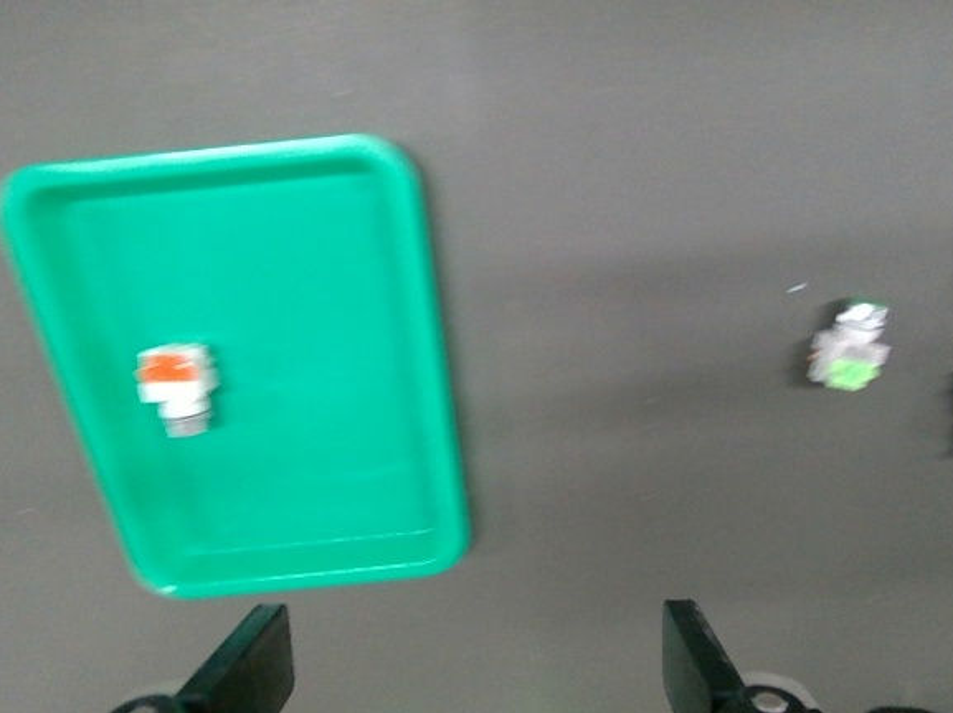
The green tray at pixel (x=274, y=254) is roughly 266 mm across.
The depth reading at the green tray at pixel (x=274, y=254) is 442 mm.
